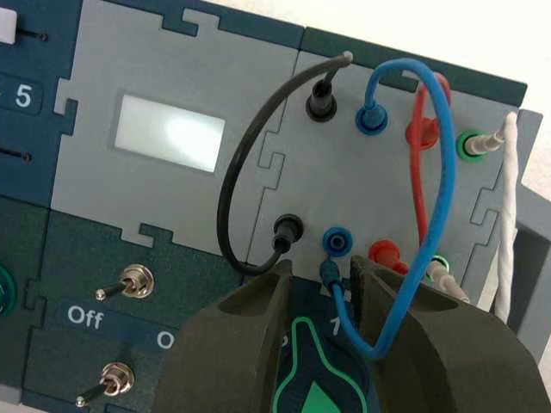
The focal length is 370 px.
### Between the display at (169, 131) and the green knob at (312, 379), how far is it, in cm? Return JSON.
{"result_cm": 12.7}

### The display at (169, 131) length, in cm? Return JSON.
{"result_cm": 4.9}

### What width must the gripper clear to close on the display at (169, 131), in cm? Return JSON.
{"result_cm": 2.5}

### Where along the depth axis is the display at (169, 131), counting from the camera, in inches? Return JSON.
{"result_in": 6.6}

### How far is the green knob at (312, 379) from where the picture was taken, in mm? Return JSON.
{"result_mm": 156}

